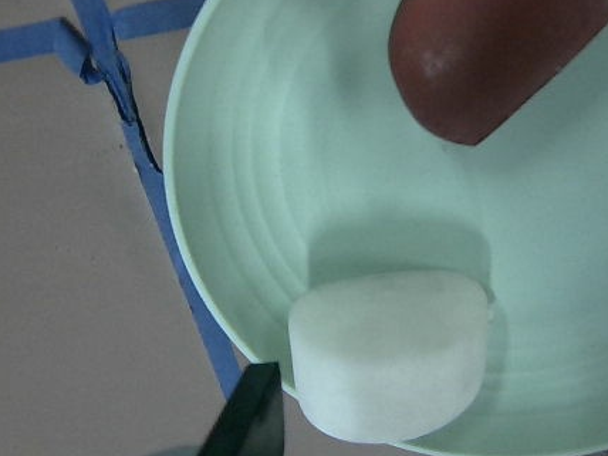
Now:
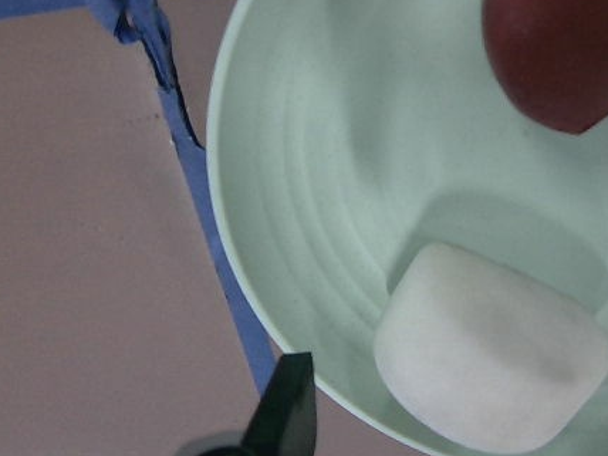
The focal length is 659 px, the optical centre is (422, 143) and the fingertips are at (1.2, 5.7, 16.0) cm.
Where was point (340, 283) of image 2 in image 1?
[292, 290]
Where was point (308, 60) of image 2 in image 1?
[251, 92]
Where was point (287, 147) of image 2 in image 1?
[236, 169]
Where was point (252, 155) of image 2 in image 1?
[204, 177]
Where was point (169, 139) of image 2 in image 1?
[133, 167]
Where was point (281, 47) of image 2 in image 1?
[226, 82]
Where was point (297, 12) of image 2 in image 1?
[238, 51]
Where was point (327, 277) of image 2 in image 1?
[280, 285]
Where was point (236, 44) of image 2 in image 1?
[185, 82]
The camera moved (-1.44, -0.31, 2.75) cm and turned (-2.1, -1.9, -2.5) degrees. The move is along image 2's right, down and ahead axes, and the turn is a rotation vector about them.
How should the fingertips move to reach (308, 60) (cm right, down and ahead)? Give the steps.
Match in image 1: (251, 92)
Lens distortion: small
Without the rotation = (251, 92) rotated by (2.1, 1.9, 2.5) degrees = (276, 61)
Shift in x = 276 - 308 = -32 px
Pixels from centre = 276 - 422 = -146 px
Depth = (focal length * move right - pixels from centre * move ahead) / shift = (659 * (-1.44) - (-146) * 2.75) / (-32) = (-948.96 - (-401.5)) / (-32) = -547.46 / (-32) = 17.1 cm
Right of the camera = (x - centre x) * depth / focal length = (308 - 422) * 17.1 / 659 = -3.0 cm
Down from the camera = (y - centre y) * depth / focal length = (60 - 143) * 17.1 / 659 = -2.2 cm
Offset = (right, down, depth) - fingertips = (-3.0, -2.2, 17.1) - (1.2, 5.7, 16.0) = (-4.2, -7.9, 1.1) cm
Would the fingertips close on that exact spot? no
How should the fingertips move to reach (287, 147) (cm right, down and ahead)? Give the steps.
Match in image 1: (236, 169)
Lens distortion: small
Without the rotation = (236, 169) rotated by (2.1, 1.9, 2.5) degrees = (259, 137)
Shift in x = 259 - 287 = -28 px
Pixels from centre = 259 - 422 = -163 px
Depth = (focal length * move right - pixels from centre * move ahead) / shift = (659 * (-1.44) - (-163) * 2.75) / (-28) = (-948.96 - (-448.25)) / (-28) = -500.71 / (-28) = 17.9 cm
Right of the camera = (x - centre x) * depth / focal length = (287 - 422) * 17.9 / 659 = -3.7 cm
Down from the camera = (y - centre y) * depth / focal length = (147 - 143) * 17.9 / 659 = 0.1 cm
Offset = (right, down, depth) - fingertips = (-3.7, 0.1, 17.9) - (1.2, 5.7, 16.0) = (-4.9, -5.6, 1.9) cm
Would the fingertips close on that exact spot? no
